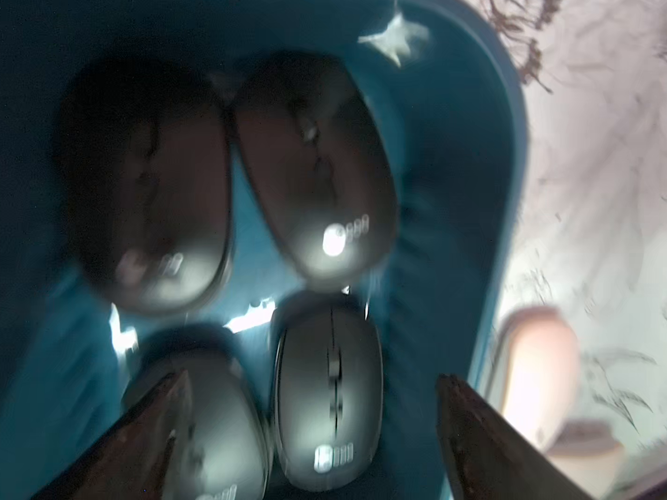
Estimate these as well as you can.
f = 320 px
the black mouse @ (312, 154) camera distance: 0.123 m
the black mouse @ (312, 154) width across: 0.055 m
